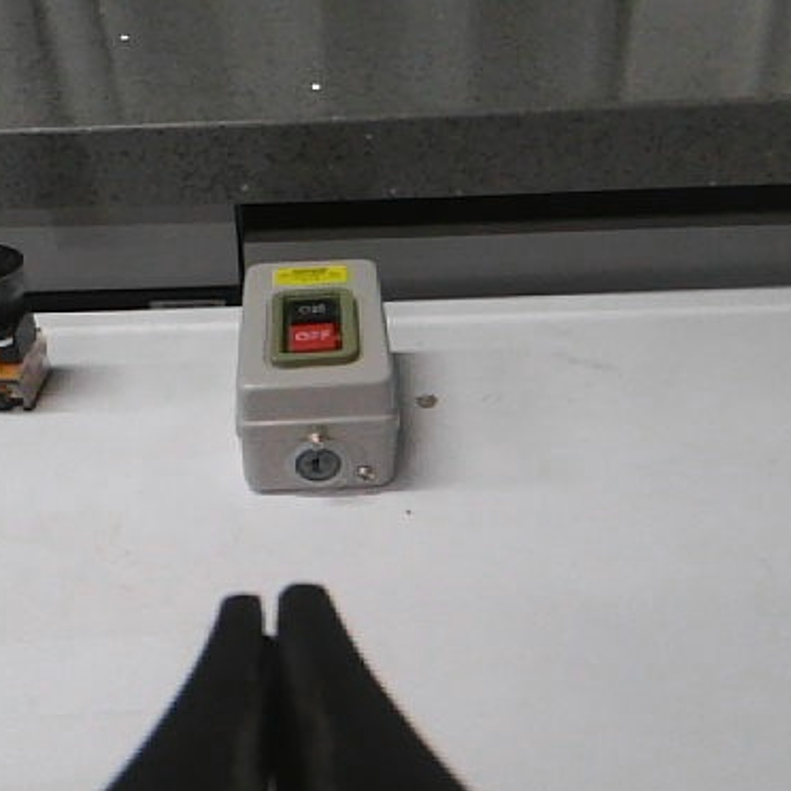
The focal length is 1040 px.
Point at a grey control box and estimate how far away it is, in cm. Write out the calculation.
Location: (317, 419)
Edge pixels: (236, 379), (394, 372)
Size in pixels = sqrt((394 - 236)^2 + (379 - 372)^2) = 158 px
Real size: about 5.6 cm
Distance from the camera = focal length * real size / size in pixels = 1040 * 5.6 / 158 = 36.9 cm
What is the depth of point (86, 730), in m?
0.307
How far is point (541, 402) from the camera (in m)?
0.435
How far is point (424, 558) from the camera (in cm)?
36.0
